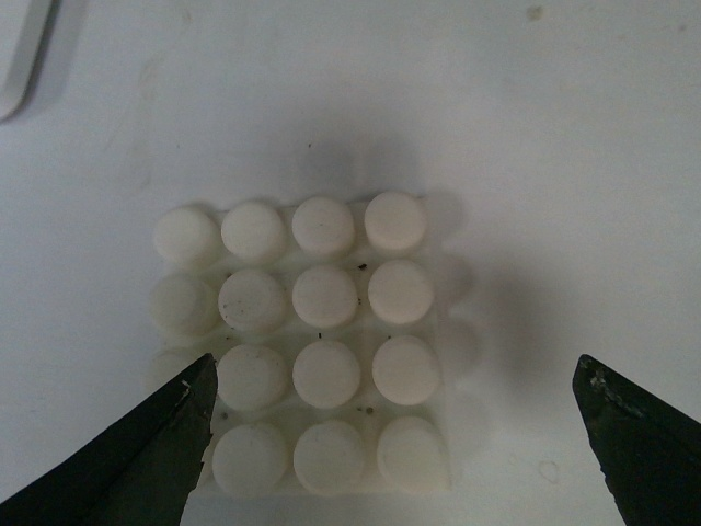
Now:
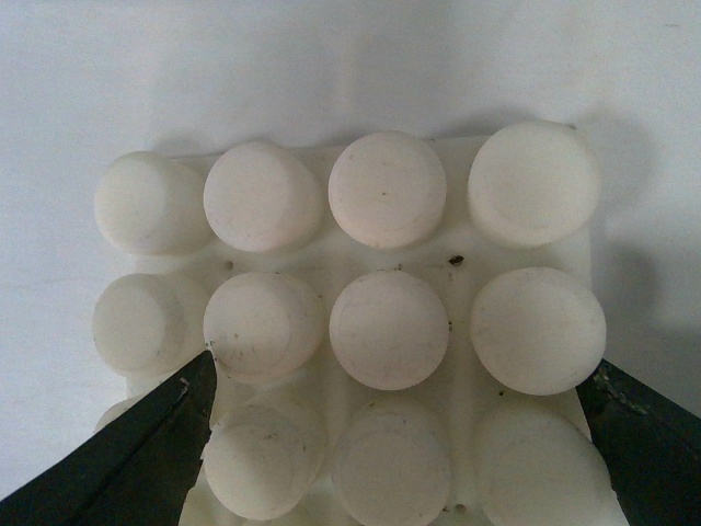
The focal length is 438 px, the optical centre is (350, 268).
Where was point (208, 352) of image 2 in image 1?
on the gripper
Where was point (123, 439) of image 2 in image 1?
on the gripper
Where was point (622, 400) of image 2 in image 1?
on the gripper
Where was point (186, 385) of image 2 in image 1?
on the gripper
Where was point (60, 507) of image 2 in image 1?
on the gripper
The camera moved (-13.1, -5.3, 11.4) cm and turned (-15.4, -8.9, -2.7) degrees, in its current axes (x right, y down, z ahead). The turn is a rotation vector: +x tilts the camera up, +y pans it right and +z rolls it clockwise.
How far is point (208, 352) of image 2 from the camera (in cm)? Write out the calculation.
Match in image 1: it moves with the camera, so can't triangulate
Depth ≈ 9.8 cm
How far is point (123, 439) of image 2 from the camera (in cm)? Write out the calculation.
Match in image 1: it moves with the camera, so can't triangulate
Depth ≈ 7.0 cm
